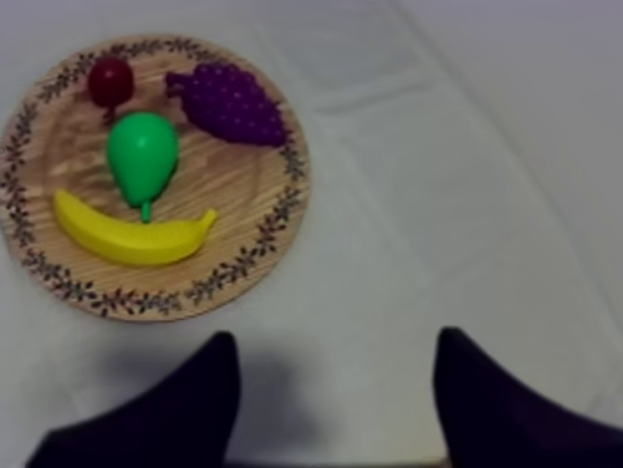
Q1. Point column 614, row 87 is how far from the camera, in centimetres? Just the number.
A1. 43.3

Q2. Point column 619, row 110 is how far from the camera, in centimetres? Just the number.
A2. 43.6

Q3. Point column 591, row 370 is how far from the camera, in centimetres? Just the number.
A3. 48.1

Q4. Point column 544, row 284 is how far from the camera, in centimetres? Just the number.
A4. 50.3

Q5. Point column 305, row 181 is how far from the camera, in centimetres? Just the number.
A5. 45.2

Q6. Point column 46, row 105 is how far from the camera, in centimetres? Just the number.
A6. 41.0

